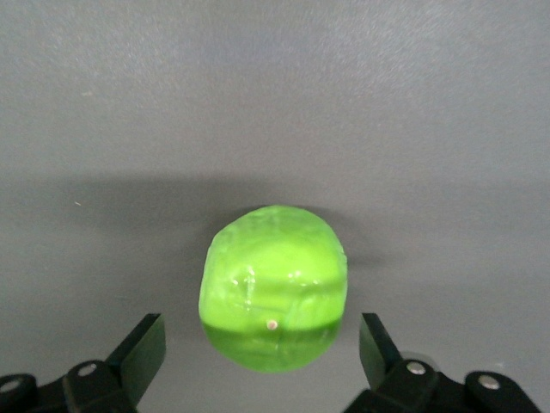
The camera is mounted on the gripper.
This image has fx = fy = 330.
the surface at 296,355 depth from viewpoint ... 136 mm
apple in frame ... yes
